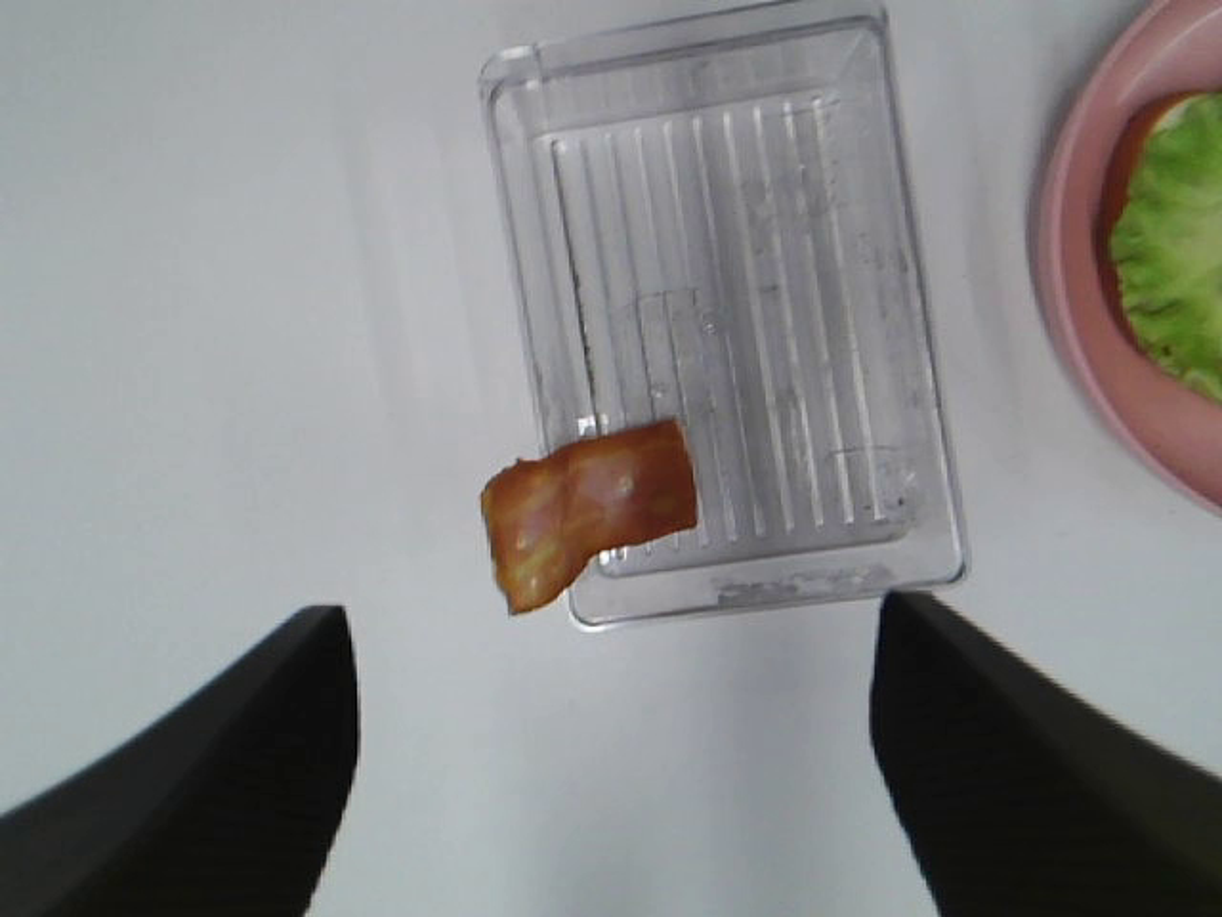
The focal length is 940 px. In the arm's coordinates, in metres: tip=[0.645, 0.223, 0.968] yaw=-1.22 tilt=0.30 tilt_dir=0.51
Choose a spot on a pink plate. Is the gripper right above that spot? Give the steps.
Pink plate: at (1169, 52)
Going straight down, the gripper lands at: (626, 457)
Error right in the picture: about 0.188 m
Error up in the picture: about 0.146 m
Picture right, in the arm's axes = (cos(yaw), sin(yaw)) = (cos(-1.22), sin(-1.22)) = (0.344, -0.939)
Picture up, in the arm's axes = (-sin(yaw), cos(yaw)) = (0.939, 0.344)
Move = error right * picture right + error up * picture up = 0.188 * (0.344, -0.939) + 0.146 * (0.939, 0.344) = (0.202, -0.126) m
Goal = tip + move = (0.645, 0.223) + (0.202, -0.126) = (0.847, 0.097) m
Distance to move = sqrt(0.202^2 + (-0.126)^2) = 0.238 m
Lined up (within 0.02 m)? 0.238 >= 0.02, so no
